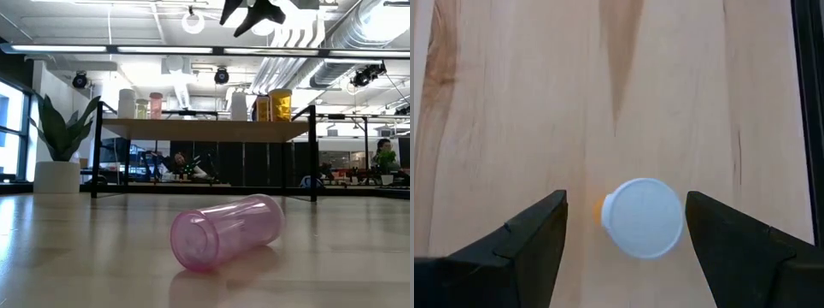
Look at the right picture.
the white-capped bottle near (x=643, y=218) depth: 9.0 cm
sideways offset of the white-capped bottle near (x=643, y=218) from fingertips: right by 0.2 cm
